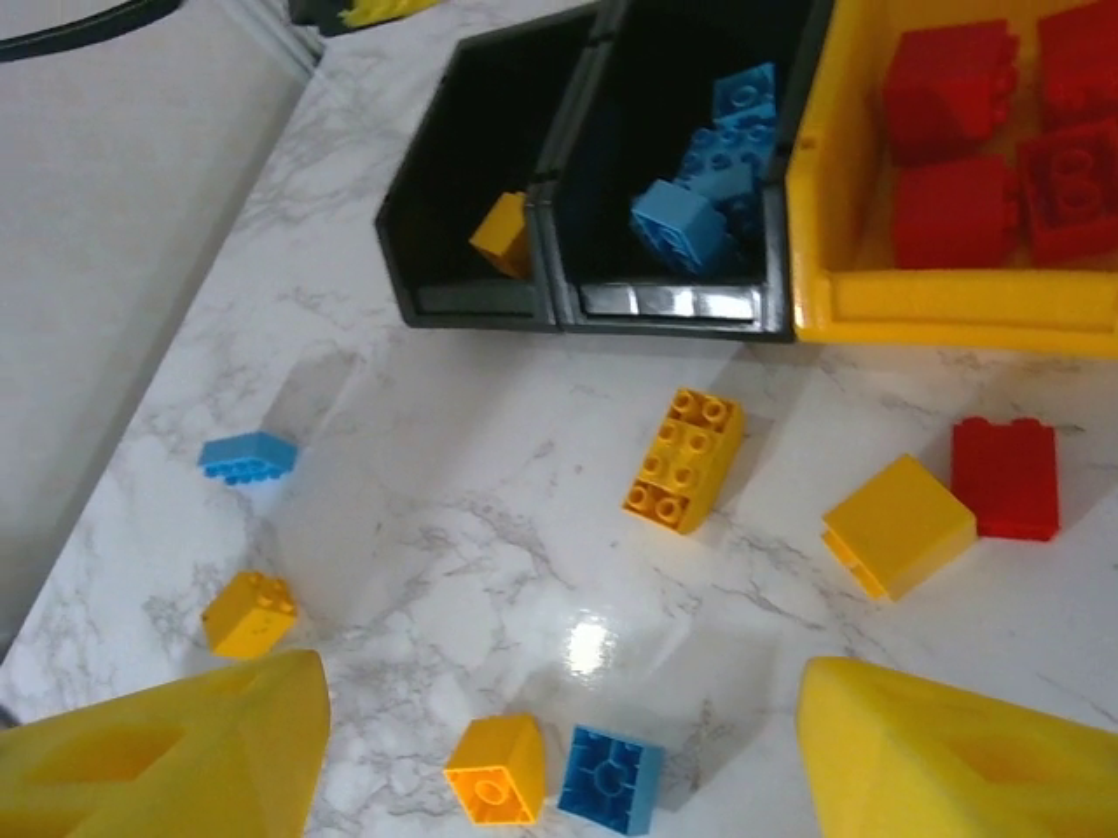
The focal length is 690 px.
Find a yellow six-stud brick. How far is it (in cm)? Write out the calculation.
Pixel: (685, 458)
Edge pixels: (659, 525), (717, 398)
Size in pixels = √((717 - 659)² + (525 - 398)²) = 140 px
Actual size ≈ 6.1 cm
Depth = focal length · actual size / size in pixels = 690 · 6.1 / 140 = 30.1 cm
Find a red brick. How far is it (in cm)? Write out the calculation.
Pixel: (1007, 477)
Edge pixels: (1005, 423), (1005, 538)
Size in pixels = 538 - 423 = 115 px
Actual size ≈ 4.1 cm
Depth = focal length · actual size / size in pixels = 690 · 4.1 / 115 = 24.6 cm
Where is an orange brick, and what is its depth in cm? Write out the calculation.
Pixel: (248, 613)
Edge pixels: (222, 592), (277, 641)
Size in pixels = √((277 - 222)² + (641 - 592)²) = 74 px
Actual size ≈ 4.3 cm
Depth = focal length · actual size / size in pixels = 690 · 4.3 / 74 = 40.1 cm
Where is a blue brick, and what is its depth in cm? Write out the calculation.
Pixel: (610, 779)
Edge pixels: (564, 770), (657, 794)
Size in pixels = √((657 - 564)² + (794 - 770)²) = 96 px
Actual size ≈ 3.7 cm
Depth = focal length · actual size / size in pixels = 690 · 3.7 / 96 = 26.6 cm
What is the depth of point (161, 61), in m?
0.68
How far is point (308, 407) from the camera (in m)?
0.49
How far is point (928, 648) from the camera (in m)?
0.24
